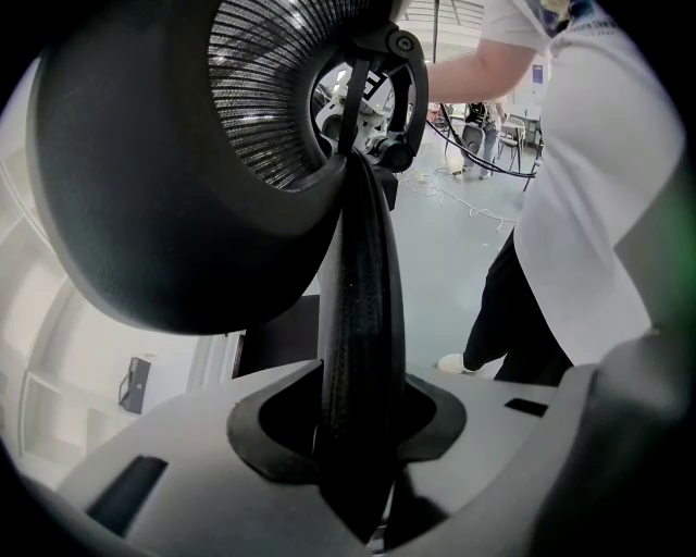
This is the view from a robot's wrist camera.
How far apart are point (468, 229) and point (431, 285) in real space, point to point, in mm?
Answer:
725 mm.
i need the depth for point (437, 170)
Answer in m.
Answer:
1.986 m.
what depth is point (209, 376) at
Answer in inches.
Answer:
15.5 in.
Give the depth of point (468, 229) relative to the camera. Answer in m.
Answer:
1.245 m.
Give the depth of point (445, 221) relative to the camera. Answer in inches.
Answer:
54.3 in.
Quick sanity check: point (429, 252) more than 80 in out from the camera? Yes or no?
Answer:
No.
